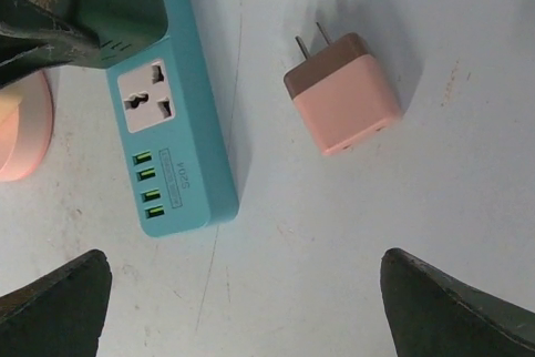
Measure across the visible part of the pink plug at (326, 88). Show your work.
Physical span ≈ 4.3 cm
Endpoints: (295, 106), (378, 60)
Span in the image = √((378 - 295)² + (106 - 60)²) = 95 px
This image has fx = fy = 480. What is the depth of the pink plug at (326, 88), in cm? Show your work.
Distance = focal length × physical span / span in the image = 480 × 4.3 / 95 = 21.7 cm
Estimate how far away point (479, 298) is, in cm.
9.9
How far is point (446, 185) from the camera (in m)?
0.225
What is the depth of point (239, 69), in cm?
26.9
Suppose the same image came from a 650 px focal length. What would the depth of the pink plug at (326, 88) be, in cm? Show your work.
Distance = focal length × physical span / span in the image = 650 × 4.3 / 95 = 29.4 cm
